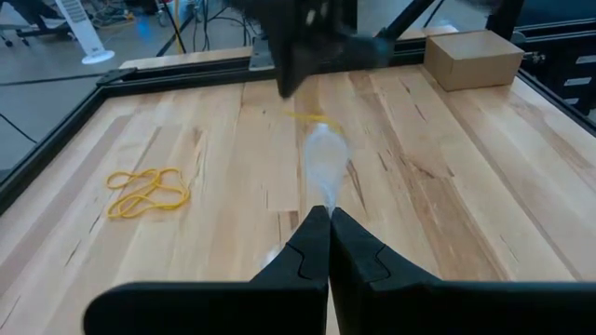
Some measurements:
the cardboard box at (x=470, y=56) observed depth:
0.4 metres
point (x=49, y=70) observed depth:
2.7 metres
point (x=45, y=129) observed depth:
1.9 metres
